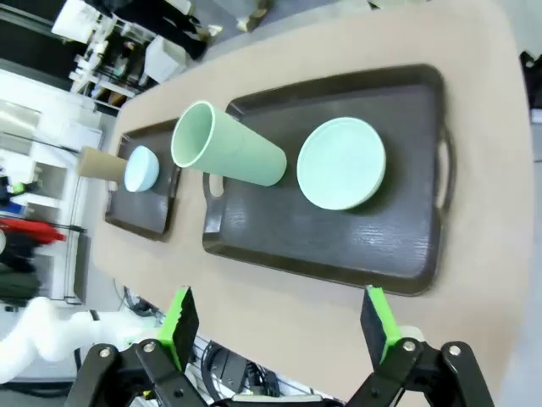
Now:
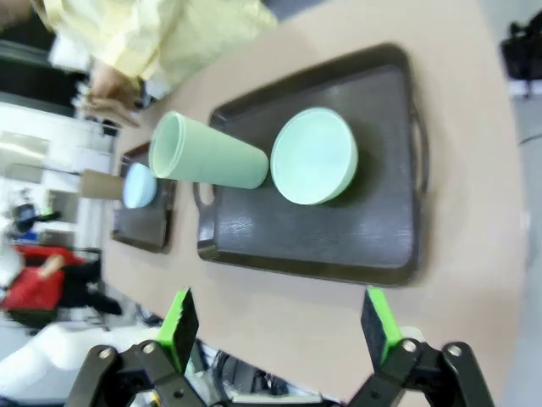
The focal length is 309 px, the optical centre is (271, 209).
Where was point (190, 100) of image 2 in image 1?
[205, 88]
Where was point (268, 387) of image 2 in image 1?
[260, 383]
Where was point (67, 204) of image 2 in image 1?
[52, 179]
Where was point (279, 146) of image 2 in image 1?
[307, 149]
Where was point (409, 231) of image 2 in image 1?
[426, 244]
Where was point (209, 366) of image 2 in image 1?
[198, 358]
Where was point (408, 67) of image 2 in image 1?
[443, 90]
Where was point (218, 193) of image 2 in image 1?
[229, 187]
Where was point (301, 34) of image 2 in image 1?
[332, 39]
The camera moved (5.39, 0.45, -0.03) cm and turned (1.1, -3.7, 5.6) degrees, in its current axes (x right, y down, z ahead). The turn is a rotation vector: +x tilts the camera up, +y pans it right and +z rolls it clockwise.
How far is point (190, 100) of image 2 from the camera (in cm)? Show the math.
Match in image 1: (205, 88)
Lens distortion: too large to triangulate
Estimated depth ≈ 68.9 cm
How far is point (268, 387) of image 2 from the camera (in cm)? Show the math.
Match in image 1: (260, 383)
Lens distortion: too large to triangulate
Estimated depth ≈ 57.2 cm
